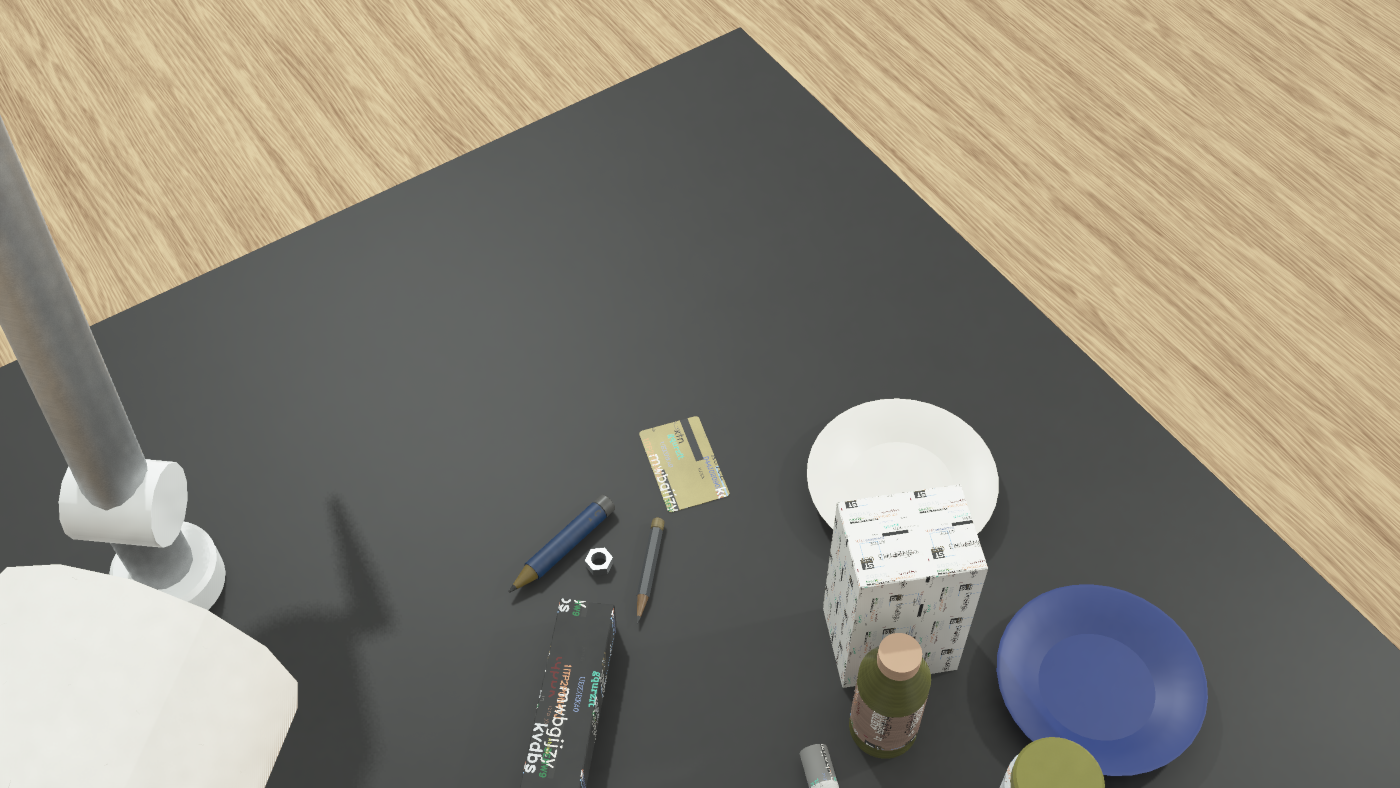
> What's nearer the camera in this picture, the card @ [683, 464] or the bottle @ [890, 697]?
bottle
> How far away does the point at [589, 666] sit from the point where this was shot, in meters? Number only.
1.12
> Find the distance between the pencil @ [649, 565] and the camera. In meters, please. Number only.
1.20
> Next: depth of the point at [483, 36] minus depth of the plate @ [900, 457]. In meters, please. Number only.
1.61
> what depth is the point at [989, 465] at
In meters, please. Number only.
1.24
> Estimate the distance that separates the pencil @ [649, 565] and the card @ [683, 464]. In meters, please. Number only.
0.11
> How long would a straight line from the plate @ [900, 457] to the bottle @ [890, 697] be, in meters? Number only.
0.28
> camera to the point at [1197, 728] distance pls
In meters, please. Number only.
1.10
